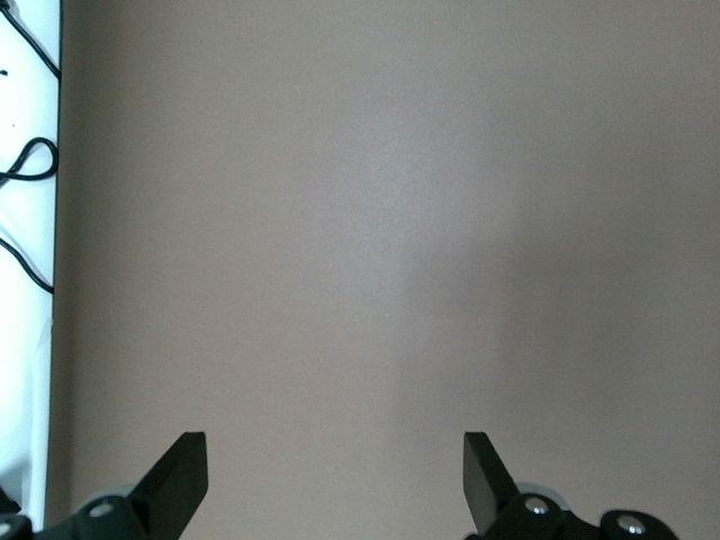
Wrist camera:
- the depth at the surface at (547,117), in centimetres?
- 34.4 centimetres
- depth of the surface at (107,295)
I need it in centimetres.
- 43.7 centimetres
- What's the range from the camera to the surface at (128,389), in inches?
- 17.5 inches
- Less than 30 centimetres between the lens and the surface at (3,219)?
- no
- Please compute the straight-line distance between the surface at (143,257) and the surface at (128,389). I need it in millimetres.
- 139 millimetres
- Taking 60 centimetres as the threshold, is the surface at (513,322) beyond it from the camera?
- no
